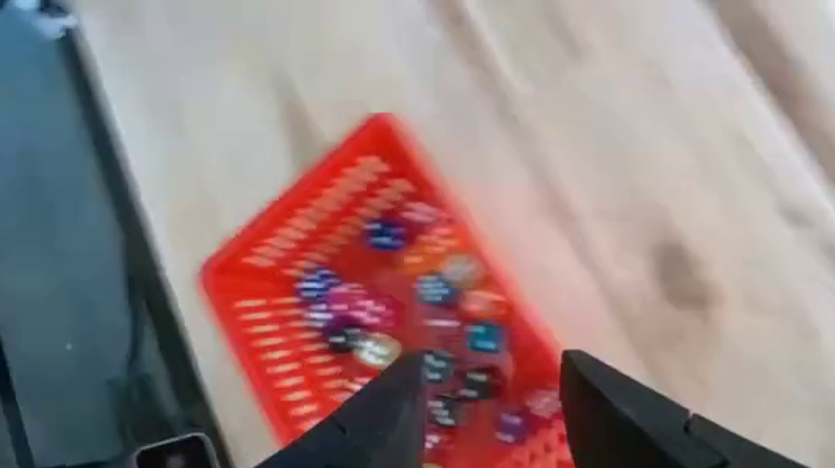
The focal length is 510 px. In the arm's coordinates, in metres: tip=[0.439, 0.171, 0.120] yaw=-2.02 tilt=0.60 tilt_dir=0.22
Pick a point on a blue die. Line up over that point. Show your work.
Blue die: pixel (484, 334)
Where the gripper would land: (588, 350)
Gap right in the image ~ -0.042 m
Gap up in the image ~ 0.007 m
Image right, in the arm's axes = (cos(yaw), sin(yaw)) = (cos(-2.02), sin(-2.02)) = (-0.434, -0.901)
Image up, in the arm's axes = (-sin(yaw), cos(yaw)) = (0.901, -0.434)
Move = gap right * image right + gap up * image up = -0.042 * (-0.434, -0.901) + 0.007 * (0.901, -0.434) = (0.025, 0.035) m
New position = tip + move = (0.439, 0.171) + (0.025, 0.035) = (0.464, 0.206) m
Length of the move = sqrt(0.025**2 + 0.035**2) = 0.043 m
Already lined up (within 0.02 m)? 0.043 >= 0.02, so no
